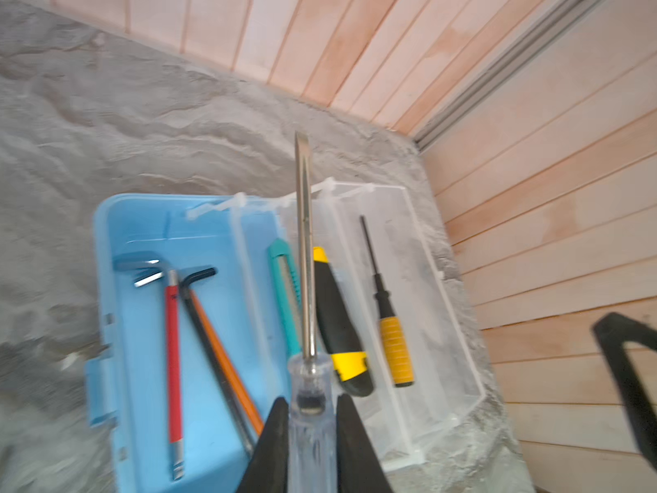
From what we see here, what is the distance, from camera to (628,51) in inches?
18.66

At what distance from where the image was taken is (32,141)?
0.25m

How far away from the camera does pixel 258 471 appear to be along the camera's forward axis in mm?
60

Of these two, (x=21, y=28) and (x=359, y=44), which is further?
(x=359, y=44)

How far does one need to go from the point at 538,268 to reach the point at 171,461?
64.1 centimetres

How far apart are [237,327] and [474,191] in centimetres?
59.0

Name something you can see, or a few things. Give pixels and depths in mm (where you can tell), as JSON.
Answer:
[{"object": "clear plastic tray", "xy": [424, 256]}, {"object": "teal utility knife", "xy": [286, 290], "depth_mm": 256}, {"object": "black hex key", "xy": [198, 274], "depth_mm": 283}, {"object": "clear plastic handle", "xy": [311, 382]}, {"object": "black-and-yellow utility knife", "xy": [337, 319], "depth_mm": 264}, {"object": "thin orange rod", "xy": [222, 354], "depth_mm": 269}]

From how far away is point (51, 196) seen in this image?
0.806 feet

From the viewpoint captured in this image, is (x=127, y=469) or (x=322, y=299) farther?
(x=322, y=299)

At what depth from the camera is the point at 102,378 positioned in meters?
0.17

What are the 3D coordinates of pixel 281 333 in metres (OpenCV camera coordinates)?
(-0.043, 0.074, 0.244)

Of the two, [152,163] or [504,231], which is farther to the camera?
[504,231]

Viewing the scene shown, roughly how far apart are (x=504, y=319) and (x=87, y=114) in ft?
2.46

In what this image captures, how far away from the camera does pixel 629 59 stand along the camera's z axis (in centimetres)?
47.3

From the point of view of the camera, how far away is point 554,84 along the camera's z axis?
0.54 meters

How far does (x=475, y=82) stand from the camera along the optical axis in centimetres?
62.3

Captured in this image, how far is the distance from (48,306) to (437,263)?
56.6 cm

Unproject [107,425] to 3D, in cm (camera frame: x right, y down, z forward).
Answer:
(-18.1, 13.8, 21.1)
